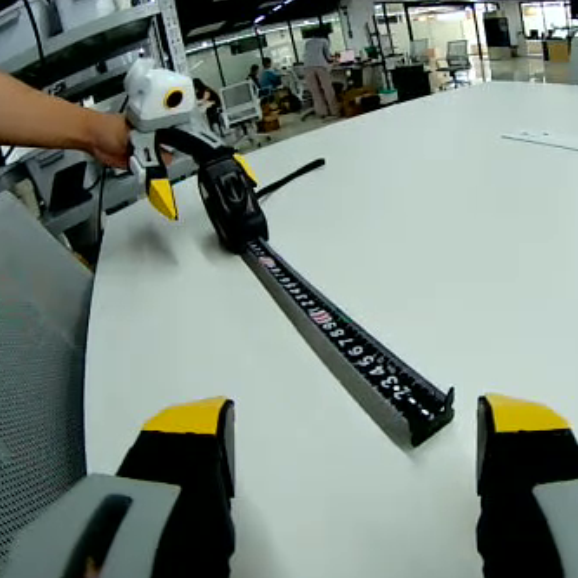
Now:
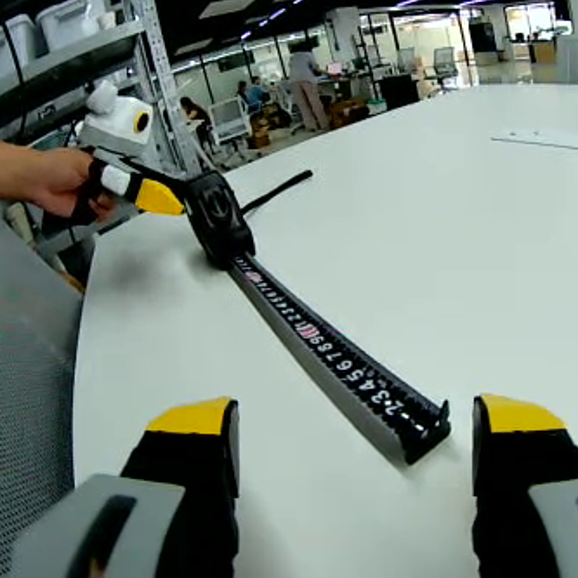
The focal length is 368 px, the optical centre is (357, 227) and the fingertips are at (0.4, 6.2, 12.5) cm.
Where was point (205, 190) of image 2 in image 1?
[222, 175]
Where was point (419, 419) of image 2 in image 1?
[425, 404]
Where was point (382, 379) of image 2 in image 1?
[391, 365]
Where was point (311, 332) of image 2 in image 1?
[324, 318]
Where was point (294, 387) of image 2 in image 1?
[306, 372]
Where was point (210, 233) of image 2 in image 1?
[226, 218]
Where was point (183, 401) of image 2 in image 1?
[180, 400]
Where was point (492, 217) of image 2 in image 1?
[499, 216]
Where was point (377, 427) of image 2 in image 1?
[386, 411]
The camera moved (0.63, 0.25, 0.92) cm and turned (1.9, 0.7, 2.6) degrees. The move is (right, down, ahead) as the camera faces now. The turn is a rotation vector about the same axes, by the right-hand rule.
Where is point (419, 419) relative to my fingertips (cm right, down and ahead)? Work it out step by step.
Match in image 1: (425, 404)
Lens distortion: too large to triangulate
Estimated depth: about 13.2 cm
Right of the camera: about 2.5 cm
Down from the camera: about 7.7 cm
From the fingertips = (right, down, depth) - fingertips = (2.5, 7.7, 13.2) - (0.4, 6.2, 12.5) = (2.1, 1.5, 0.7) cm
Between the fingers? maybe
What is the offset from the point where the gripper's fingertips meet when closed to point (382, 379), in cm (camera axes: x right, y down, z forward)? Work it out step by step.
Match in image 1: (391, 365)
Lens distortion: too large to triangulate
Estimated depth: about 16.0 cm
Right of the camera: about 1.1 cm
Down from the camera: about 7.0 cm
From the fingertips = (right, down, depth) - fingertips = (1.1, 7.0, 16.0) - (0.4, 6.2, 12.5) = (0.7, 0.8, 3.5) cm
Between the fingers? no
